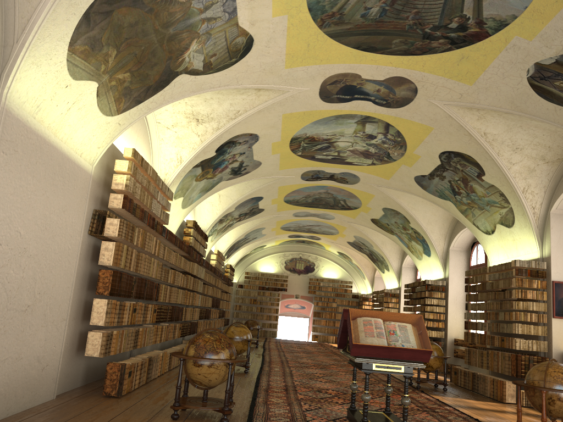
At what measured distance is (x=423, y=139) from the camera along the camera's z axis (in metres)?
14.4

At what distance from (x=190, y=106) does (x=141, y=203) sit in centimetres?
309

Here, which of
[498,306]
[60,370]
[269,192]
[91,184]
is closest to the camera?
[60,370]

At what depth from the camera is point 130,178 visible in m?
9.71

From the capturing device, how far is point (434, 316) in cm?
2086

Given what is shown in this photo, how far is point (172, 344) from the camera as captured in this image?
18876 millimetres

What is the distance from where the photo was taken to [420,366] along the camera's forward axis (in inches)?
300

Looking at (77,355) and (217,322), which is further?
(217,322)

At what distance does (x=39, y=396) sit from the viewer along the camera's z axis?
7.84 meters

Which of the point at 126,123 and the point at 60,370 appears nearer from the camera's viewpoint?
the point at 60,370

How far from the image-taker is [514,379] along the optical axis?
1461cm

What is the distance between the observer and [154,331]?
12904 millimetres

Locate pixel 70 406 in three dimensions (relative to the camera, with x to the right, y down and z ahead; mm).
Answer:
(-3421, 3022, 7910)

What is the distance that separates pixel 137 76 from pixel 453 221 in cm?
1588

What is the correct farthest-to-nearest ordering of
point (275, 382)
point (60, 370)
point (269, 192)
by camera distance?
point (269, 192), point (275, 382), point (60, 370)

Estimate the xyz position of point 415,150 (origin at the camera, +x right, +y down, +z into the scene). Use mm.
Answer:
(4201, -2212, 15296)

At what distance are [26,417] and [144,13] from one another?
6.19m

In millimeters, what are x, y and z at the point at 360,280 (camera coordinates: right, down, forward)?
(6290, 4767, 38863)

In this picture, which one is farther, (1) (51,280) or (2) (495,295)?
(2) (495,295)

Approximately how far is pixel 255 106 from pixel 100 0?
247 inches

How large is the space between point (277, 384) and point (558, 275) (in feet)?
26.9

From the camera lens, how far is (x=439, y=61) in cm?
1050

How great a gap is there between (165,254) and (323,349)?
16936mm
